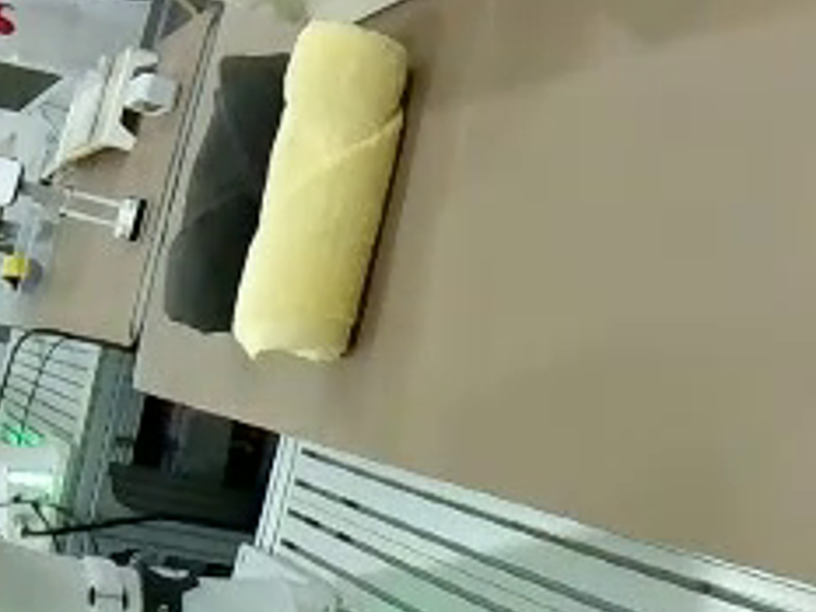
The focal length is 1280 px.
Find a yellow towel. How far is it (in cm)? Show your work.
Location: (334, 155)
Edges: (288, 351), (359, 30)
Apparent size = √((359 − 288)² + (351 − 30)²) = 329 px
Physical size ≈ 21.0 cm
Distance from the camera = focal length × physical size / apparent size = 1280 × 21.0 / 329 = 81.7 cm
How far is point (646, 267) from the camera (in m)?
0.567
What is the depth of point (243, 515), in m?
2.191
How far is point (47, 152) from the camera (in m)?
2.533
